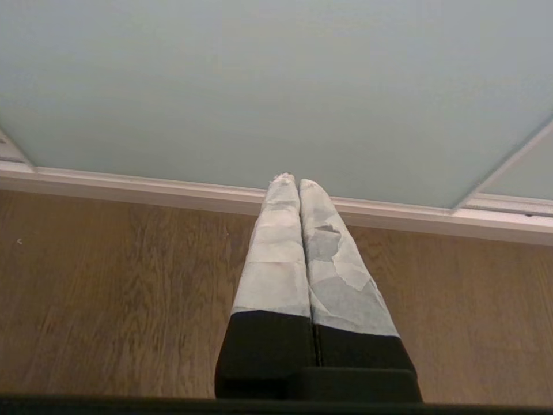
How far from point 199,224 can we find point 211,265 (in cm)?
9.0

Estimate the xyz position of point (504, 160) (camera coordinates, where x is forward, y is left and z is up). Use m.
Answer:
(0.573, -0.344, 0.071)

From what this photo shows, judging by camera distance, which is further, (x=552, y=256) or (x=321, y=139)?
(x=552, y=256)

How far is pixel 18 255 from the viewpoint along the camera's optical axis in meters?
0.685

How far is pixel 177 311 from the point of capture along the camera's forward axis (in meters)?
0.669

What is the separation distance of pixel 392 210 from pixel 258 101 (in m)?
0.356

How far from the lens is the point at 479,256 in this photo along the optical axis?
773 mm

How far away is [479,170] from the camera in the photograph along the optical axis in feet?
1.962

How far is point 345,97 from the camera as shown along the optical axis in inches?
18.66

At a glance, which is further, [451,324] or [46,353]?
[451,324]

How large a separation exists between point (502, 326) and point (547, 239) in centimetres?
21.4

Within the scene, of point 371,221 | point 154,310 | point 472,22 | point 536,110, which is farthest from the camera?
point 371,221

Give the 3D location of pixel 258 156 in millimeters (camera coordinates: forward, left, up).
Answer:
(605, 30, 82)

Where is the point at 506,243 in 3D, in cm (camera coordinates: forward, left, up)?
(79.2, -47.8, -7.5)

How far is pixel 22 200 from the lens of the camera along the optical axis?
73.3 cm

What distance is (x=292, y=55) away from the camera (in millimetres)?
426

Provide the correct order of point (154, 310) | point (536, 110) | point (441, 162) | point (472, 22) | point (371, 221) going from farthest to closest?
point (371, 221), point (154, 310), point (441, 162), point (536, 110), point (472, 22)

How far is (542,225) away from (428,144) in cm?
36.4

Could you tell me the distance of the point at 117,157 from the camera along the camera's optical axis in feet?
2.108

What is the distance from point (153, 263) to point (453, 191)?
0.559 meters

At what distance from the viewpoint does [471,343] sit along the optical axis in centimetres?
69.7

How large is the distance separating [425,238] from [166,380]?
22.32 inches
